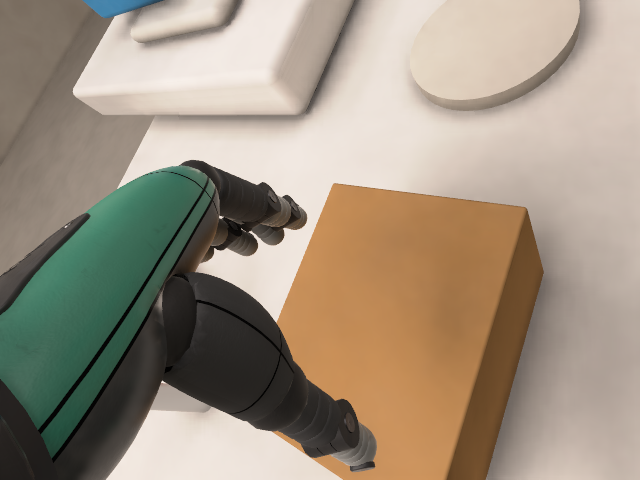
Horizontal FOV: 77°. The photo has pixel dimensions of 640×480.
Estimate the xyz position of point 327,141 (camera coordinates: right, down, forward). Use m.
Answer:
(0.009, -0.124, 0.506)

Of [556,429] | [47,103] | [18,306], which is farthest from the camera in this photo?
[47,103]

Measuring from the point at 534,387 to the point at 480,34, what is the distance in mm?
344

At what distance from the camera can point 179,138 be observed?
69.9 centimetres

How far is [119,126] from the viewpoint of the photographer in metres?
2.754

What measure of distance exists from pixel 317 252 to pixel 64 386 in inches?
9.14

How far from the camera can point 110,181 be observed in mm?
2517

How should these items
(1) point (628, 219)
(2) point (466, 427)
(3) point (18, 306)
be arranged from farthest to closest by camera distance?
(1) point (628, 219) → (2) point (466, 427) → (3) point (18, 306)

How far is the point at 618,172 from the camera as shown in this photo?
0.321 metres

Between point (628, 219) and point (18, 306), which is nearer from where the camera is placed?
point (18, 306)

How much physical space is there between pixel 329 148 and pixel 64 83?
4.255 meters

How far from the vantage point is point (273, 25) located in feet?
1.683

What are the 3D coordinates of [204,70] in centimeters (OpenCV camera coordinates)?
(-16.2, -23.8, 56.4)

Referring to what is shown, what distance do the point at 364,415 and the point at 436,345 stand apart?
58 millimetres

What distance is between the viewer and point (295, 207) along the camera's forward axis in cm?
20.7

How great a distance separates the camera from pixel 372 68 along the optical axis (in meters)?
0.513

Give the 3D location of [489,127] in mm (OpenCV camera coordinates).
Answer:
(167, -111, 395)

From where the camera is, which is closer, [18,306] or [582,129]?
[18,306]

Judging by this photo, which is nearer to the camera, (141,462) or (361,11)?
(141,462)

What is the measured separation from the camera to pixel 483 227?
23.7 cm

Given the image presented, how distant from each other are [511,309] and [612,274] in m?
0.112

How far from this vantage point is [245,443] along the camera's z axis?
405 mm

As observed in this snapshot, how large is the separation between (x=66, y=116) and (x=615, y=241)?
158.10 inches
